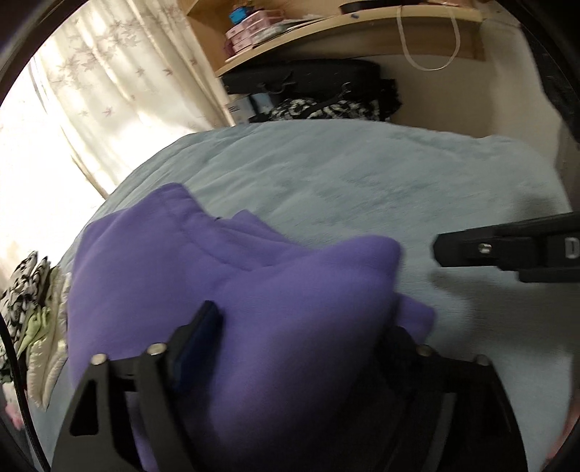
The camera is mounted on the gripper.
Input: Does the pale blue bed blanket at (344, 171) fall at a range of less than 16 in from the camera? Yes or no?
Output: yes
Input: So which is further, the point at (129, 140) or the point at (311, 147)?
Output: the point at (129, 140)
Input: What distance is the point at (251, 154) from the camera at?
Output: about 16.4 in
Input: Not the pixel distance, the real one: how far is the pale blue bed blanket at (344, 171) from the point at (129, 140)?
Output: about 46.1 in
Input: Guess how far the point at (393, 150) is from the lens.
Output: about 10.2 in
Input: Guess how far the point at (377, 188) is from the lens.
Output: about 8.5 in
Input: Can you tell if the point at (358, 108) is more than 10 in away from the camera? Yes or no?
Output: yes
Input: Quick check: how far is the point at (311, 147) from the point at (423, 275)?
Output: about 11.2 in
